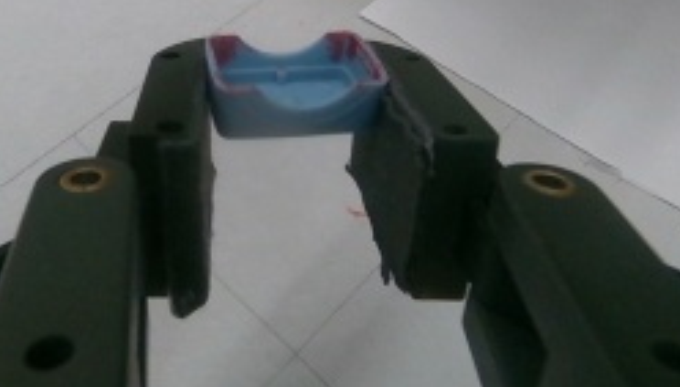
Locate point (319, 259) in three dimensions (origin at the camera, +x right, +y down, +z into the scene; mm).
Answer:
(-6, 17, 155)

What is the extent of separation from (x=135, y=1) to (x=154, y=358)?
0.417ft

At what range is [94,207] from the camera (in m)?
0.067

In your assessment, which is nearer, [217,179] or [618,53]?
[217,179]

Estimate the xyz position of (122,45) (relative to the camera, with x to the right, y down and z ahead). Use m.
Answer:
(-0.073, -0.050, 0.189)

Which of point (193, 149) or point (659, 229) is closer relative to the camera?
point (193, 149)

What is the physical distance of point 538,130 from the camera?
18.1cm

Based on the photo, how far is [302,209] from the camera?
16.2cm

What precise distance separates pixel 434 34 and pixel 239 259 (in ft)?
0.328

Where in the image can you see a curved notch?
[294,86]

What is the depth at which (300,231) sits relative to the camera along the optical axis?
0.159 metres

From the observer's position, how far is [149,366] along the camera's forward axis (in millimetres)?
137

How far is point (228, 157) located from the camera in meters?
0.169

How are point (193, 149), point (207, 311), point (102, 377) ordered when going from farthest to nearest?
point (207, 311) → point (193, 149) → point (102, 377)

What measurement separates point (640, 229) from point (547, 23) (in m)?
0.075

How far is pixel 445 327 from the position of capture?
149 millimetres

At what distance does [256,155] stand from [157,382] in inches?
2.65

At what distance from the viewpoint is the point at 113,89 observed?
0.587 ft
